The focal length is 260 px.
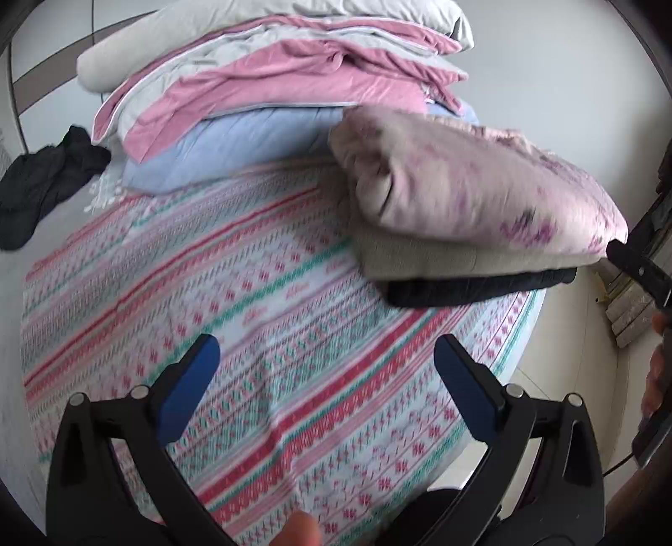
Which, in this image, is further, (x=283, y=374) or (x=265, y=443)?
(x=283, y=374)

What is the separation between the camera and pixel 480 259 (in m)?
0.27

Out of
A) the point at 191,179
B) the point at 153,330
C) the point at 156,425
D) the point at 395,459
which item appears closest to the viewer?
the point at 156,425

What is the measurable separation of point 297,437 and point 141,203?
501 mm

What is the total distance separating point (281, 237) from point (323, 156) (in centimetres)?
23.1

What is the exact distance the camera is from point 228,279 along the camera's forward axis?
342 mm

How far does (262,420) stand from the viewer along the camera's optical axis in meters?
0.23

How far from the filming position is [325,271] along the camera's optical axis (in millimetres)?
365

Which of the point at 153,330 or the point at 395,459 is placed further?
the point at 153,330

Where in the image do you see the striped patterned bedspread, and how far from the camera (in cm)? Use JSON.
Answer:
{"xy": [251, 272], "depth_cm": 35.3}

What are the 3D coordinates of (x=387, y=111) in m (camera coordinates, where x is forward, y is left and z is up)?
(0.249, -0.067, 0.180)

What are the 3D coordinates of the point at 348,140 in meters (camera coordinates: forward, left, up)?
(0.264, -0.023, 0.146)

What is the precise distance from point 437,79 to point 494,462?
612 mm

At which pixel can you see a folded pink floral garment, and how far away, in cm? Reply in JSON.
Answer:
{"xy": [470, 189], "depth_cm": 17.8}

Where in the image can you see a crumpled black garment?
(42, 180)

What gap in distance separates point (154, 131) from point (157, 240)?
0.667 feet

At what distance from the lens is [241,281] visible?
1.121 feet

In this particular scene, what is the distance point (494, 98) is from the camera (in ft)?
3.59

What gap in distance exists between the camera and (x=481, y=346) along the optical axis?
30.1 centimetres

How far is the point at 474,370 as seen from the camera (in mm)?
79
